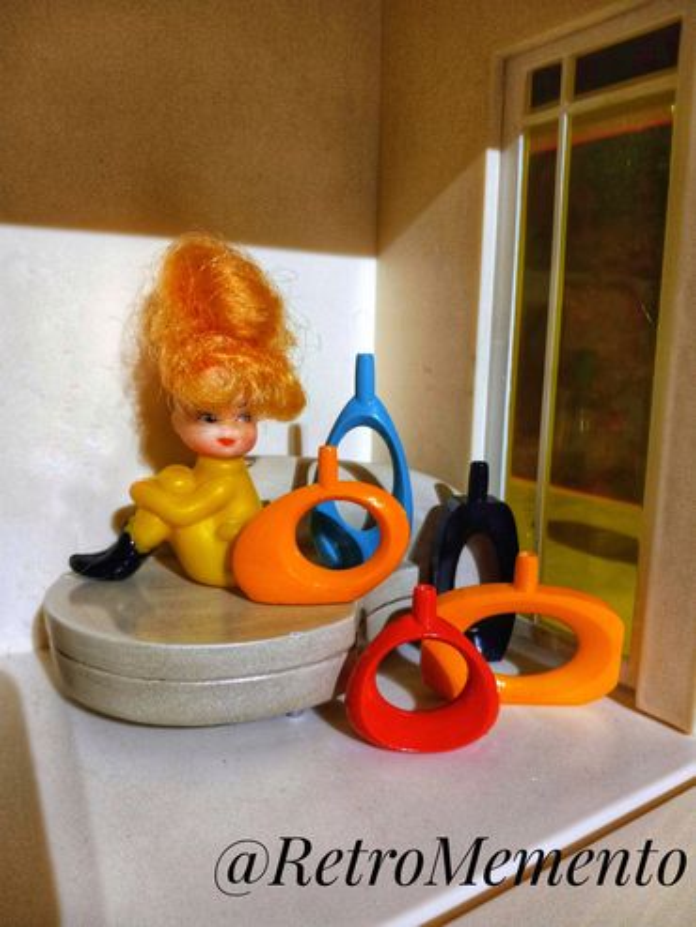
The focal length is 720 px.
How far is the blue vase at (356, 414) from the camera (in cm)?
20.7
